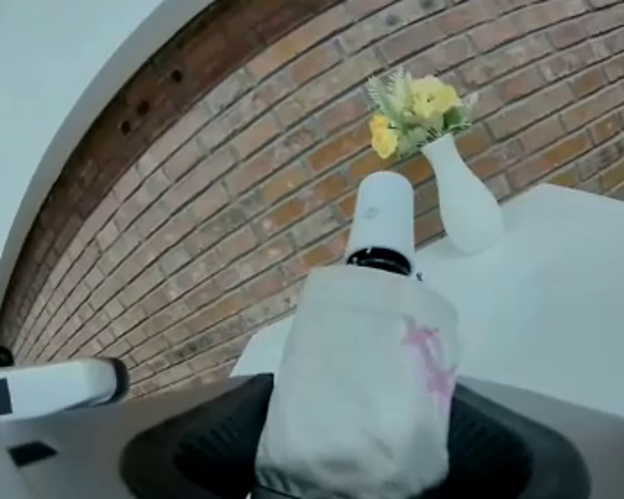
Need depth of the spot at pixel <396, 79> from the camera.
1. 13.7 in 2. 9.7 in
1
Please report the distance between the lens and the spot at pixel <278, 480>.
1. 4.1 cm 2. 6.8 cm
2
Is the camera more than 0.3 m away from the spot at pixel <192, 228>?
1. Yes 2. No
1
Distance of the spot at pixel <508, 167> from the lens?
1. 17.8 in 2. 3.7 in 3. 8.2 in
1
